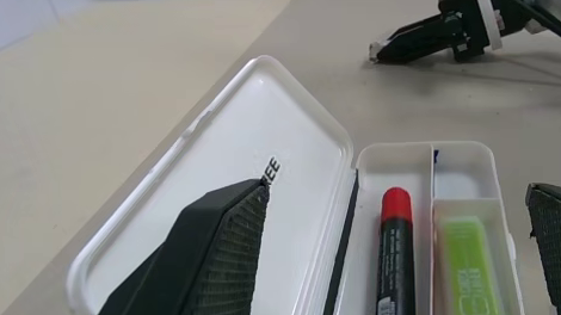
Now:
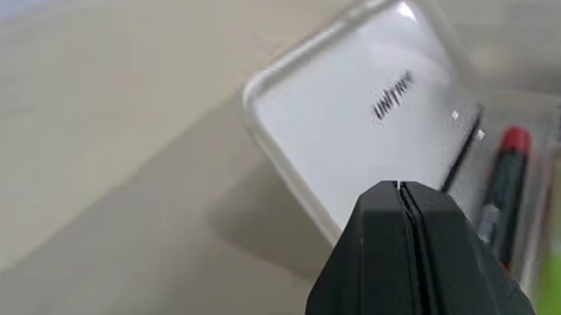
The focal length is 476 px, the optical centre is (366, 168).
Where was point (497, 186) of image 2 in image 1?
[386, 270]
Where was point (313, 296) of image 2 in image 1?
on the gripper
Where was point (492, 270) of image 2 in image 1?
on the gripper
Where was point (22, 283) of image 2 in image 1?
out of view
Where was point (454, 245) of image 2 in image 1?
on the gripper
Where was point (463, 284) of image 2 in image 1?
on the gripper
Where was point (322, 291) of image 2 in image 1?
on the gripper
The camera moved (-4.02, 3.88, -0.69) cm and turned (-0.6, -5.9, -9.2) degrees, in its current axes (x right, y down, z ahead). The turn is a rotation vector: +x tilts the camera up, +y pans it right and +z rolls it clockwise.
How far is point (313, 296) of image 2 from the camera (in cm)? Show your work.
In image 1: it moves with the camera, so can't triangulate
Estimated depth ≈ 6.8 cm
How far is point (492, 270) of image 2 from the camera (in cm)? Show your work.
In image 1: it moves with the camera, so can't triangulate
Estimated depth ≈ 6.9 cm
